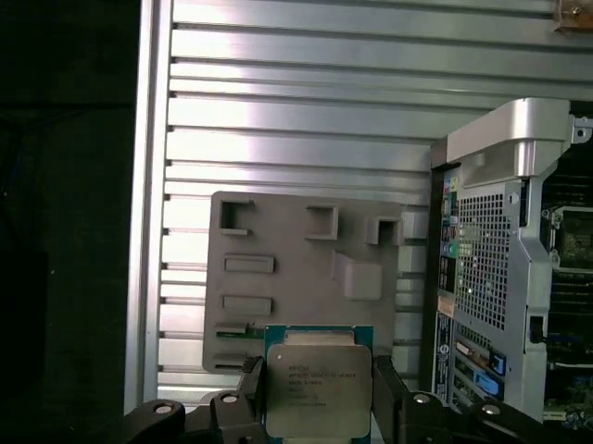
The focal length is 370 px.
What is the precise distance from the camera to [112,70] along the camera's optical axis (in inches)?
47.38

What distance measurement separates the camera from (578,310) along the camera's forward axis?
416 mm

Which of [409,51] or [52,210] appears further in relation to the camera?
[52,210]

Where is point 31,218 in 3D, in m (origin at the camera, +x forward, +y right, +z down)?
(1.210, -0.877, -0.027)

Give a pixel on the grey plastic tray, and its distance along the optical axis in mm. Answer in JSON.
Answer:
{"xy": [279, 232], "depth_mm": 418}

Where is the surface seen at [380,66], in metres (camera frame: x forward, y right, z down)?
(0.427, 0.099, -0.188)

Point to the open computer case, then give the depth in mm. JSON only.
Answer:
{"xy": [491, 260], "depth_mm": 313}

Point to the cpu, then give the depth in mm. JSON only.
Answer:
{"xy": [317, 387], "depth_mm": 149}

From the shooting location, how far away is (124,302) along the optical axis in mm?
1212

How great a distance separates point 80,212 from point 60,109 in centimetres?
34.7

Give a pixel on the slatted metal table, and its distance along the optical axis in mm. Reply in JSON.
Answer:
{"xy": [296, 121], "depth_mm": 424}

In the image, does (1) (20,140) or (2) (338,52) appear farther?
(1) (20,140)

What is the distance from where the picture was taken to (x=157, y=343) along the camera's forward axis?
421 millimetres

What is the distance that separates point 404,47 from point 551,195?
240 millimetres

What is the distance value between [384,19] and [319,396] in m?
0.429

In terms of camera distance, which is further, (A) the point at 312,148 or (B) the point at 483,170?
(A) the point at 312,148

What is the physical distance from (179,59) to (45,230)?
3.515 ft

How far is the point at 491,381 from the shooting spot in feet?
0.968

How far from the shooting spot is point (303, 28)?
0.424m

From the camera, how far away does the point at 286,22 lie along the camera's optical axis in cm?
42.3

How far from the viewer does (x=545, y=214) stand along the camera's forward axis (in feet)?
1.357
